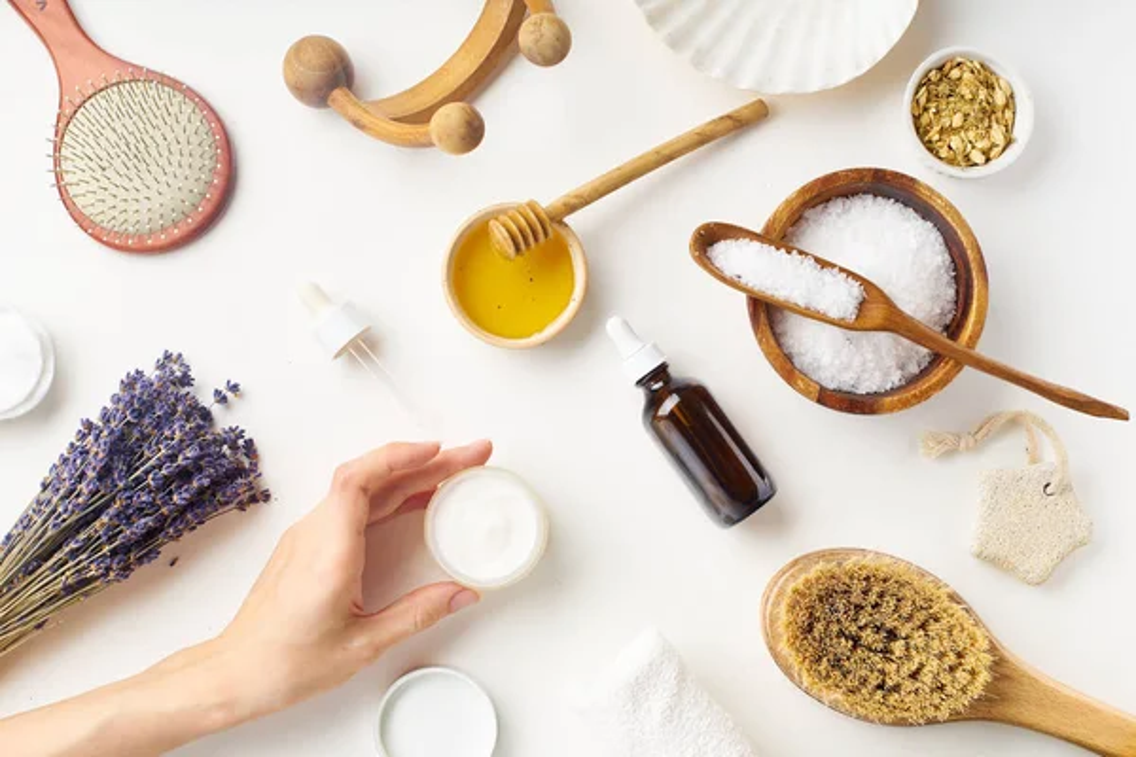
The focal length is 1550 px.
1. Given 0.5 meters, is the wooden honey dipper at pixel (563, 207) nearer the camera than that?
no
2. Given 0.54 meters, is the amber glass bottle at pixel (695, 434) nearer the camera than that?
no
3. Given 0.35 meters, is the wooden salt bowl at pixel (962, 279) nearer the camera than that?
no
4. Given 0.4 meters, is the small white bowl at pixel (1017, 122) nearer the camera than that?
no
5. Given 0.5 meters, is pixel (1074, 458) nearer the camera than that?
no
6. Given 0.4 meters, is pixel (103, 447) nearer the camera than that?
no
